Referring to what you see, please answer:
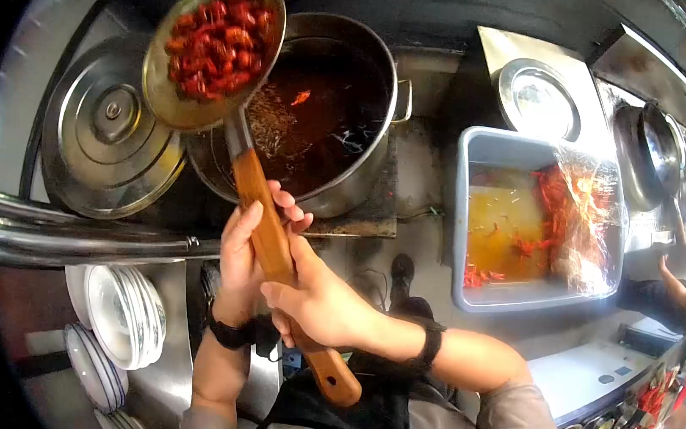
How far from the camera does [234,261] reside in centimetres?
26.6

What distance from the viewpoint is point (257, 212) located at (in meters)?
0.26

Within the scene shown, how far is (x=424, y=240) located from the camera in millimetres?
1406

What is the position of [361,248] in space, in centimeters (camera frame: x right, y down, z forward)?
(9.9, 18.3, 138.3)

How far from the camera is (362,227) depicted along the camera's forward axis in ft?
3.15

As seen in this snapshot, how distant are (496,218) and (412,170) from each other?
0.81 meters

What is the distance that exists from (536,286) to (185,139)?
37.01 inches

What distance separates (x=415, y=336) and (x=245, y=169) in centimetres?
25.4

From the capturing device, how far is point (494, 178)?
60.4 centimetres

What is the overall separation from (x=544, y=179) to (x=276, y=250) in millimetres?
684

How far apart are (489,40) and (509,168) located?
17.64 inches

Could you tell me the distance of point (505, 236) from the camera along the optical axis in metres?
0.56

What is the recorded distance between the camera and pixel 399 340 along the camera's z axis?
0.683ft

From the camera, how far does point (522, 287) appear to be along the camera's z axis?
506 mm

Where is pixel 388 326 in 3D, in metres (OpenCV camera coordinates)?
(0.038, 0.100, 0.213)

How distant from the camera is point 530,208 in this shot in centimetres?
58.6

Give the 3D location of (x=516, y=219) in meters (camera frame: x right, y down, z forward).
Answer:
(0.457, 0.018, 0.577)
